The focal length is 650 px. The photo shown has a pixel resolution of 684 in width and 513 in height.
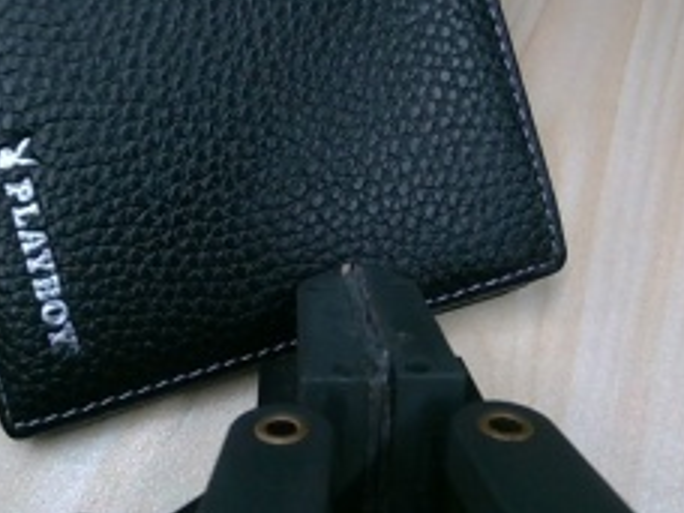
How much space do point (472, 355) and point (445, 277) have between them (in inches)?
0.72

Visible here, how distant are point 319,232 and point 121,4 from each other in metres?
0.044

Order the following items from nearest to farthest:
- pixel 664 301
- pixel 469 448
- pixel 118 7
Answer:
1. pixel 469 448
2. pixel 118 7
3. pixel 664 301

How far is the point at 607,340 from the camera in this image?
121 mm

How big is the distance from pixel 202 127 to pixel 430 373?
0.162 ft

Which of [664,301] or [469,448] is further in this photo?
[664,301]

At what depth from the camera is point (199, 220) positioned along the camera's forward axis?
9.4cm

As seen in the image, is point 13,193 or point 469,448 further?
point 13,193

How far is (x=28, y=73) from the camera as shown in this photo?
0.299 ft

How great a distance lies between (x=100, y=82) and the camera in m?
0.093

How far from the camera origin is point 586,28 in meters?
0.155

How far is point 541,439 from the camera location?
0.066m

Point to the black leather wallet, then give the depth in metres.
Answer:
[220, 127], 0.096 metres

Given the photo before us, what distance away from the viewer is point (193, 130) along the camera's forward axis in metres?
0.095

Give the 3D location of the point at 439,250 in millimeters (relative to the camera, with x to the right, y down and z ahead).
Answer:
(16, -1, 111)

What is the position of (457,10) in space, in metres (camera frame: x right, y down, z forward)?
(0.018, -0.040, 0.107)

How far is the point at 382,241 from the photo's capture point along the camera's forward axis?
0.325ft

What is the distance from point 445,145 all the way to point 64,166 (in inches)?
2.42
